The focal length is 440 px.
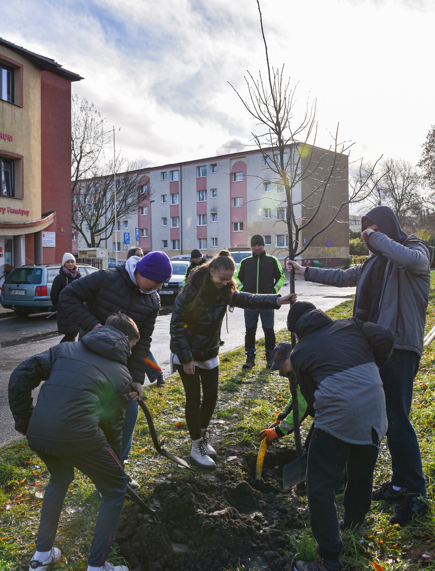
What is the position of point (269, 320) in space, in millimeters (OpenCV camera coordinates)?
(878, 595, 7460)

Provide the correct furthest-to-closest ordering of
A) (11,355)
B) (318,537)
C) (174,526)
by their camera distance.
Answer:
(11,355)
(174,526)
(318,537)

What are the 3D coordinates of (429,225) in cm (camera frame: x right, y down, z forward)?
(2326, -659, 4867)

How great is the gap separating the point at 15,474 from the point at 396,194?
4787 cm

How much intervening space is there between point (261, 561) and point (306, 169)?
3.44m

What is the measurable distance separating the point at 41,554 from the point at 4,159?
70.4 feet

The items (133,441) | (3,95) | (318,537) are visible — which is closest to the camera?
(318,537)

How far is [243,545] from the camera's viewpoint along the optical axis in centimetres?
272

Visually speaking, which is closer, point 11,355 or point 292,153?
point 292,153

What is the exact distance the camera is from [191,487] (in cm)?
325

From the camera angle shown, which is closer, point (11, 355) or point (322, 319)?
point (322, 319)

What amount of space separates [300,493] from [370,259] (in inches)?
74.2

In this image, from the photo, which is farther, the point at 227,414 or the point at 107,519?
the point at 227,414

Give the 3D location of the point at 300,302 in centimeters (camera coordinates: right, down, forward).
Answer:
(50, 10, 265)

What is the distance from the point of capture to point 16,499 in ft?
10.9

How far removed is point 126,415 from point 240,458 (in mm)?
1187

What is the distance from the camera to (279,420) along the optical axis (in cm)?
405

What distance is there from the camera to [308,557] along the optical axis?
256cm

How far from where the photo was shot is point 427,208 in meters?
44.6

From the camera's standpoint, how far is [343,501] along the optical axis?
2.76 m

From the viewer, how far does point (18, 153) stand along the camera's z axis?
20669 millimetres

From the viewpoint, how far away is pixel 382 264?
10.3ft

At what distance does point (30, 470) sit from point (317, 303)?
14370 mm
